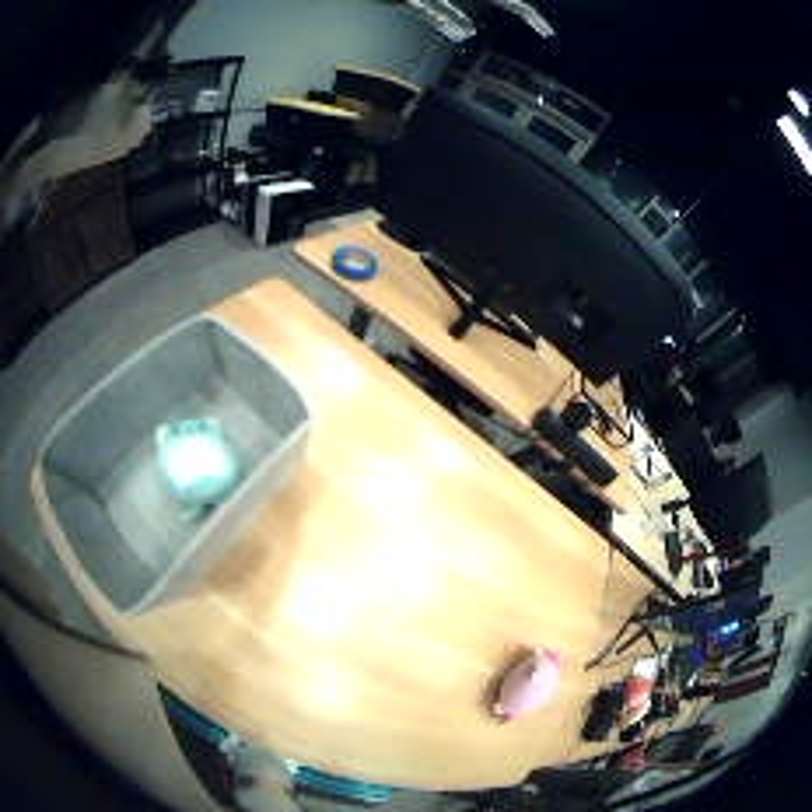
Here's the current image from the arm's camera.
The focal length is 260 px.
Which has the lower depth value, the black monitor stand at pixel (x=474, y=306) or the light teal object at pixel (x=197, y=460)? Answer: the light teal object
